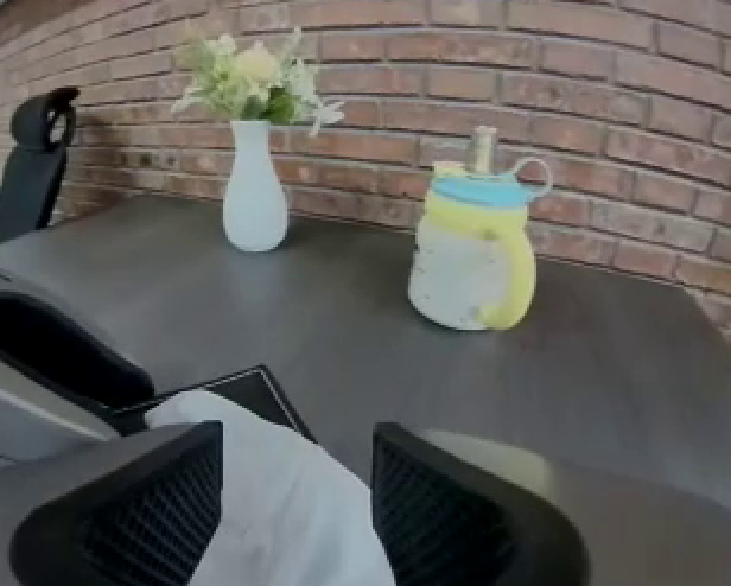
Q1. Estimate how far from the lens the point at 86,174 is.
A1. around 84.8 centimeters

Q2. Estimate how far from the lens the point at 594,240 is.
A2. around 58.0 centimeters

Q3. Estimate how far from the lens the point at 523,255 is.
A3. around 31.6 centimeters

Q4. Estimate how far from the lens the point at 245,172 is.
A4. around 49.3 centimeters

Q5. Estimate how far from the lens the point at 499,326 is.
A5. around 34.7 centimeters

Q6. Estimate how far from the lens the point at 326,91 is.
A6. around 58.4 centimeters

